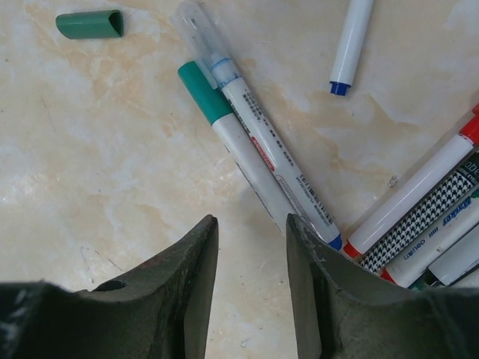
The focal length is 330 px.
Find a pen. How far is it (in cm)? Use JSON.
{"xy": [196, 28], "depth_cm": 15.2}
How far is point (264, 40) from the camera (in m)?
0.154
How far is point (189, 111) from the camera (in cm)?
16.7
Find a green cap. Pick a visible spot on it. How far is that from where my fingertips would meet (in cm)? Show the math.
Where the fingertips would meet: at (251, 222), depth ≈ 14.9 cm
Green cap: at (211, 101), depth ≈ 15.4 cm
Ahead = object depth - fingertip depth = 15.4 - 14.9 = 0.5 cm
Right of the fingertips ≈ -1.9 cm
Down from the fingertips ≈ -5.5 cm
Distance = √(ahead² + right² + down²) = √(0.5² + (-1.9)² + (-5.5)²) = 5.8 cm
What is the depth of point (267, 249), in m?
0.172
